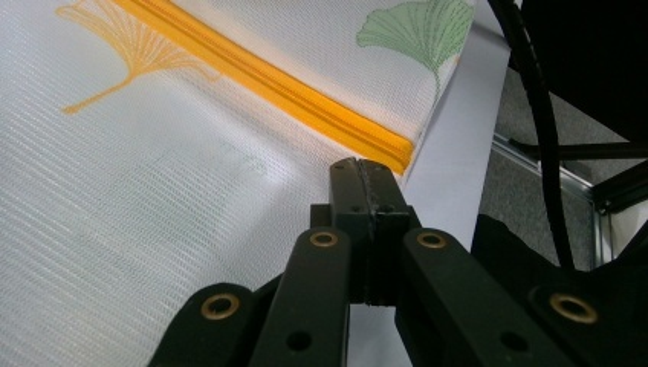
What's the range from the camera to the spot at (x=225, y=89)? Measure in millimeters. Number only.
119
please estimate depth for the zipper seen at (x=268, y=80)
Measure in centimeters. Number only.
12.5
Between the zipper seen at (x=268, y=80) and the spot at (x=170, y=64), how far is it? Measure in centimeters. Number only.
3.5
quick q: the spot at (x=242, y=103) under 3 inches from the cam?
no
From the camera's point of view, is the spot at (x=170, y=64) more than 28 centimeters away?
no
